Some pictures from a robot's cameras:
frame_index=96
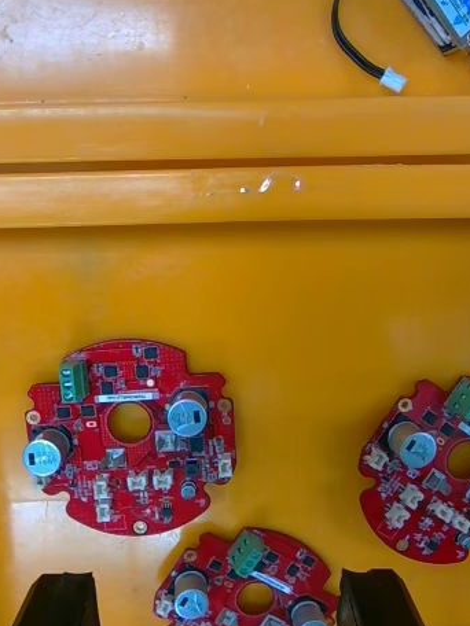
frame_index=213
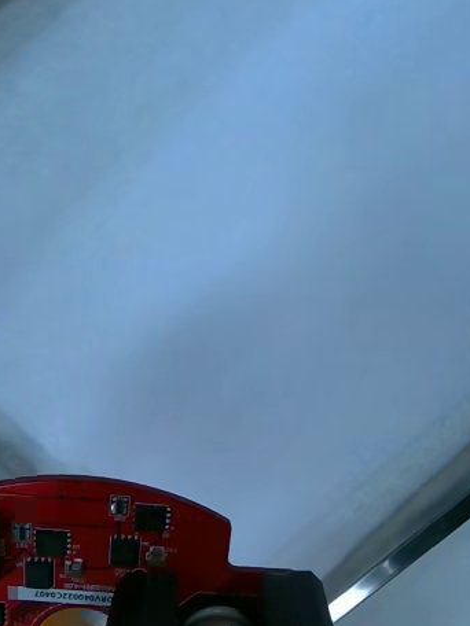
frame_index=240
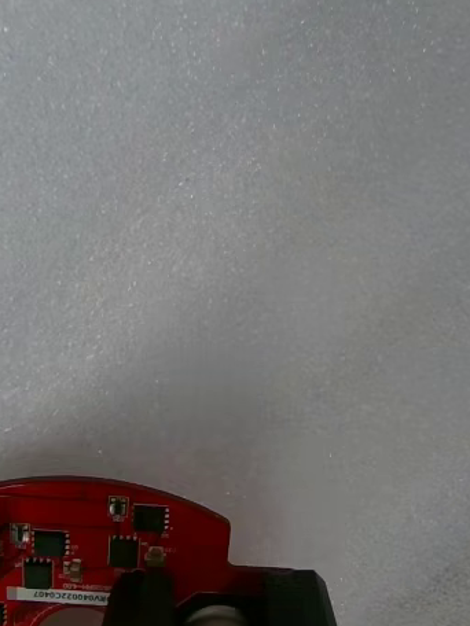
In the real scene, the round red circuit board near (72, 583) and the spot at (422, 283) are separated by 9.1 centimeters, point to point.
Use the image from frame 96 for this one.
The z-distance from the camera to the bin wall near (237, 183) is 15.2 centimeters.
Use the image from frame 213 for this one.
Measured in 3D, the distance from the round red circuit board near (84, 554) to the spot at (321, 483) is 14.6 centimeters.
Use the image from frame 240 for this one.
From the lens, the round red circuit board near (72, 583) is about 10.3 centimeters away.
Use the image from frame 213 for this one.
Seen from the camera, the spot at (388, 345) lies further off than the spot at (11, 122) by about 4.2 centimeters.
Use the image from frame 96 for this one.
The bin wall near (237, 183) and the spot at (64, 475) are 15.9 centimeters apart.
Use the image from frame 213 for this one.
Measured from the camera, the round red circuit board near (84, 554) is 10.3 centimeters away.
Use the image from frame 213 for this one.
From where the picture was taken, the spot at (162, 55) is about 18.2 centimeters away.
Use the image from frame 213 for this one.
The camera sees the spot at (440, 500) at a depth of 24.1 centimeters.
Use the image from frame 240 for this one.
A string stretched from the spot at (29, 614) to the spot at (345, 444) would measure 7.4 centimeters.
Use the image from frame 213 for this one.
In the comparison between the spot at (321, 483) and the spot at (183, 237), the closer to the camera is the spot at (183, 237).
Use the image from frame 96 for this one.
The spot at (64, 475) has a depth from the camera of 23.8 centimeters.
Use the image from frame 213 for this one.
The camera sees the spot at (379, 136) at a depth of 20.0 centimeters.
